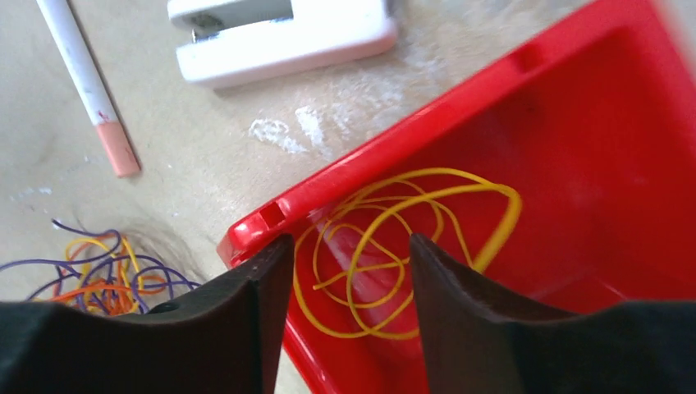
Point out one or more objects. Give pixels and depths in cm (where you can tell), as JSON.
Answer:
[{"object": "white stapler", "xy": [280, 34], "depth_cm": 15.7}, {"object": "single yellow cable", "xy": [400, 263]}]

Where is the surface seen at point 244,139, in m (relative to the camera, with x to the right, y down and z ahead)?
(-0.060, -0.035, 0.196)

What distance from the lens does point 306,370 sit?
0.17 meters

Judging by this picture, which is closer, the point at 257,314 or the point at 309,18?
the point at 257,314

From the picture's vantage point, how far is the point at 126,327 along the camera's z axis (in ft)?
0.14

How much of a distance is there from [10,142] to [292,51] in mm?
195

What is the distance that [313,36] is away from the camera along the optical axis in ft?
0.51

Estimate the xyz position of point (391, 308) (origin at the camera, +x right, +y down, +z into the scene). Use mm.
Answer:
(21, 58, 198)

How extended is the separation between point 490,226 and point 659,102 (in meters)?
0.10

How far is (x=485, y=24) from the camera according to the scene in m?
0.17

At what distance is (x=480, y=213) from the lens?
0.602 ft

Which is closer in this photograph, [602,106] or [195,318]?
[195,318]

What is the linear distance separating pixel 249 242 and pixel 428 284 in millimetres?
60

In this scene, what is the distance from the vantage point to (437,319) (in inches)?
3.99

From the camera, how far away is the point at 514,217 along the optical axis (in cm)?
17.3

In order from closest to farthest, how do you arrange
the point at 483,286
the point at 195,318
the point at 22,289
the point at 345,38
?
the point at 195,318
the point at 483,286
the point at 345,38
the point at 22,289

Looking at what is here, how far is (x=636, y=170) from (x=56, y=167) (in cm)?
29.6

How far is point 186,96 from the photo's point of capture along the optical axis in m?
0.20
